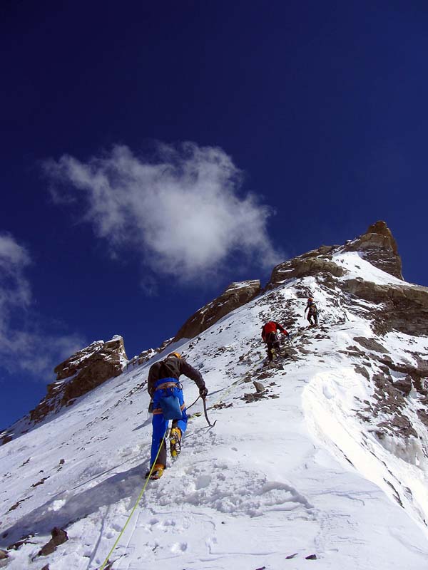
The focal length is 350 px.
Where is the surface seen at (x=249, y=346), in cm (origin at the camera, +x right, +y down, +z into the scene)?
(170, 297, 1702)

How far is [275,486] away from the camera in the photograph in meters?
4.27

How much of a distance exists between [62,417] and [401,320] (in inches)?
1107

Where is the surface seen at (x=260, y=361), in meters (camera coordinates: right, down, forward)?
(1.76, 2.93, 13.51)

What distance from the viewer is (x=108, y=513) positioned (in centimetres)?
450

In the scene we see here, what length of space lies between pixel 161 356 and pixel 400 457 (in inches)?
1228

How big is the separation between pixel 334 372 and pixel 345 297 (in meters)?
16.9

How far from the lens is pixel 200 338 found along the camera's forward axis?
27.6 metres

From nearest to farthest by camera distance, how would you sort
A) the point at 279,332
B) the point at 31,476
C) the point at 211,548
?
the point at 211,548 < the point at 31,476 < the point at 279,332

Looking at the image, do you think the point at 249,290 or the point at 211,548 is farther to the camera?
the point at 249,290

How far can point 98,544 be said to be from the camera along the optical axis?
3924mm

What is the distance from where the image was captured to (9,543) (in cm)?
471

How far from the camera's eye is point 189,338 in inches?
1615

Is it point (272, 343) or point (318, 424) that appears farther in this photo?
point (272, 343)

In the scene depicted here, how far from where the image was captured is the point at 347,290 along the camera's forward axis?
27.5 m

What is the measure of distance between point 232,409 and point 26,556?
476 centimetres

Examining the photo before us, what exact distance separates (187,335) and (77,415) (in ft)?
58.0

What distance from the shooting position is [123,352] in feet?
200

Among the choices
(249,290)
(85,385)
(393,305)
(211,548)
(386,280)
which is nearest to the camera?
(211,548)

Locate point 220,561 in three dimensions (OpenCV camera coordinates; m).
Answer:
(0.06, 2.52, 3.21)

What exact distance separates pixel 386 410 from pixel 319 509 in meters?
7.26

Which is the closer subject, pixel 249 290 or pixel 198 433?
pixel 198 433

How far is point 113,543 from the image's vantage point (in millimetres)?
3906
